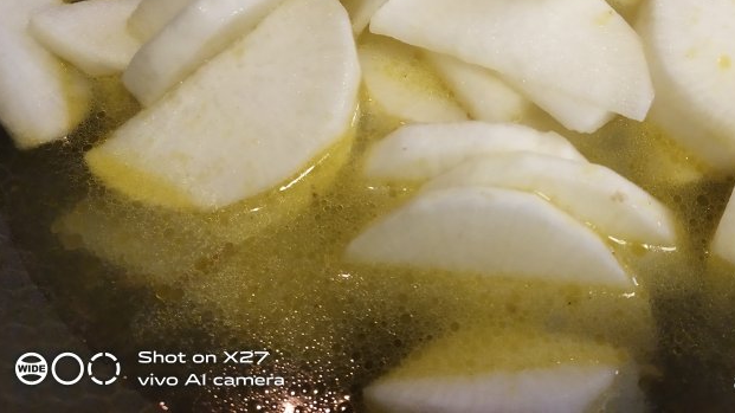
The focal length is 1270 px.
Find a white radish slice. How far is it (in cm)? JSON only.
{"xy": [489, 239], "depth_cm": 28.5}
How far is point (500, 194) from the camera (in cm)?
28.0
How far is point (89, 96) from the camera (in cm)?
32.3
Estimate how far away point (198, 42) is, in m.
0.30
